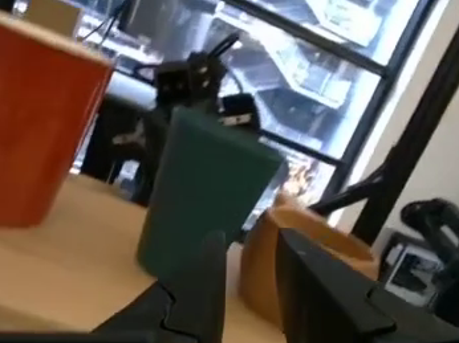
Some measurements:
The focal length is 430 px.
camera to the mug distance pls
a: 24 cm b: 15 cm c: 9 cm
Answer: a
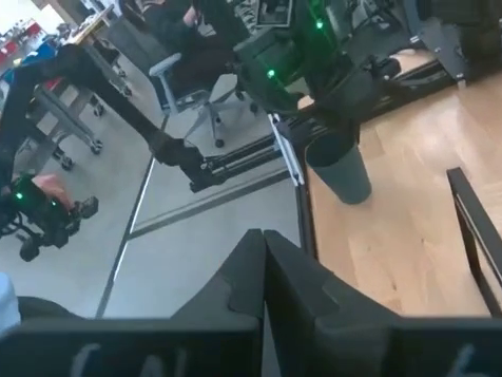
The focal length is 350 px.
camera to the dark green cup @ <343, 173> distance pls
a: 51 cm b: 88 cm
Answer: a
